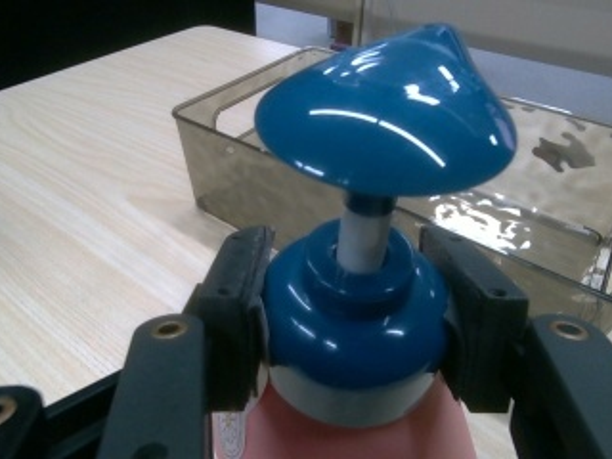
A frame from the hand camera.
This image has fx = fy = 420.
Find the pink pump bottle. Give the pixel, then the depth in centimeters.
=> (x=349, y=410), 7.4 centimetres
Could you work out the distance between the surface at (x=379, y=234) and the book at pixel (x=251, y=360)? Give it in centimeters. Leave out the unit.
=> No book visible
